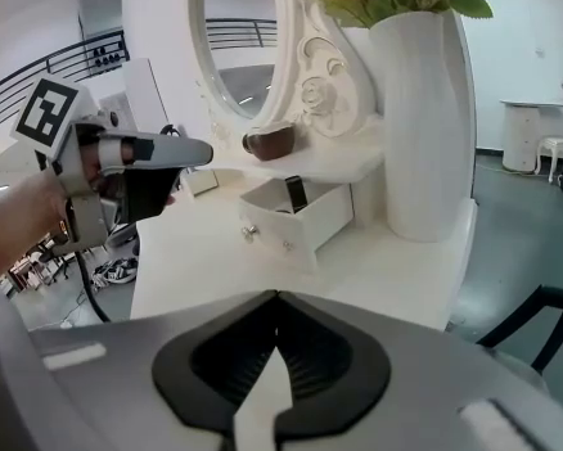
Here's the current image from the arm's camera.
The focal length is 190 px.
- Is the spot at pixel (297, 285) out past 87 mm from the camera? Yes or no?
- Yes
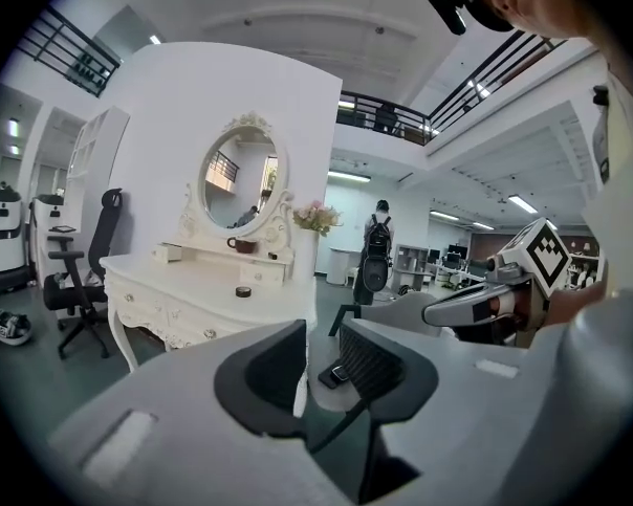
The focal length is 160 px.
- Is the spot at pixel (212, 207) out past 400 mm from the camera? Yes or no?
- Yes
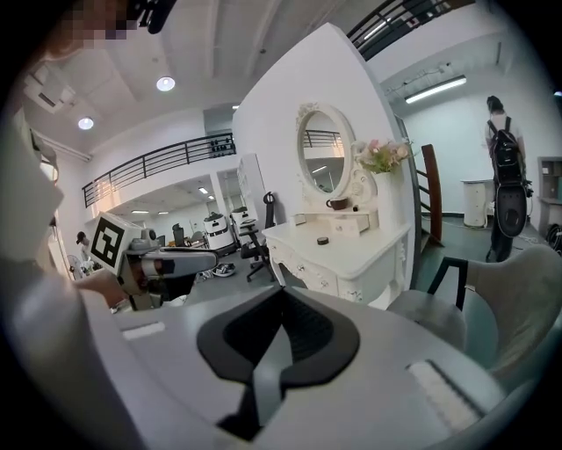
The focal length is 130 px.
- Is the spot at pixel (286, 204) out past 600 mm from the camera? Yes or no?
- Yes
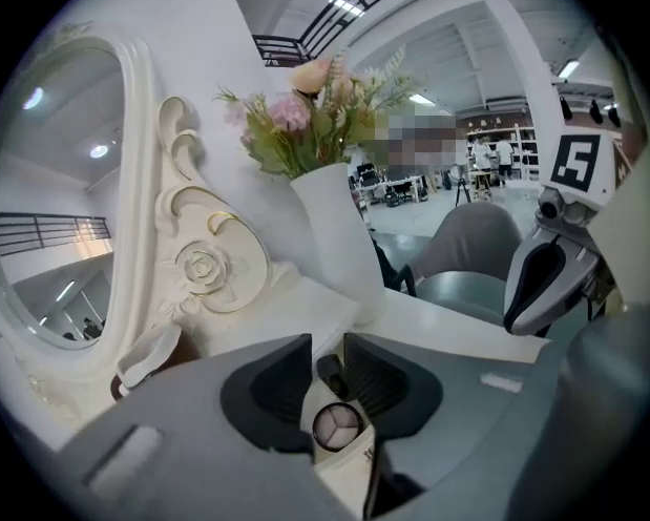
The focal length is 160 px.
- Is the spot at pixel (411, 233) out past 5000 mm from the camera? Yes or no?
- No
